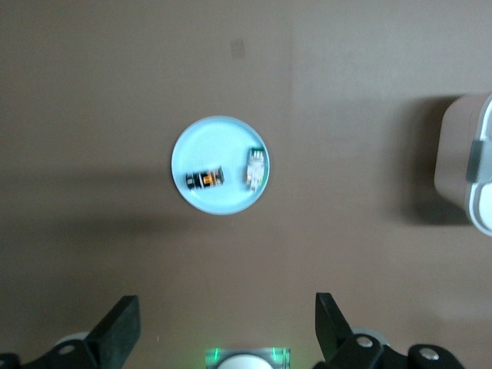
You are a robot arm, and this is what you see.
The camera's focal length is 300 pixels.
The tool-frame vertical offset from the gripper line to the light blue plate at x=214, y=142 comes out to 4 in up.
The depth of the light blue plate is 22 in.
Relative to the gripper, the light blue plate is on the left.
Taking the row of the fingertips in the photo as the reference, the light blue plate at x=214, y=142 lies above it.
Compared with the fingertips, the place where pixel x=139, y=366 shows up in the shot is lower.
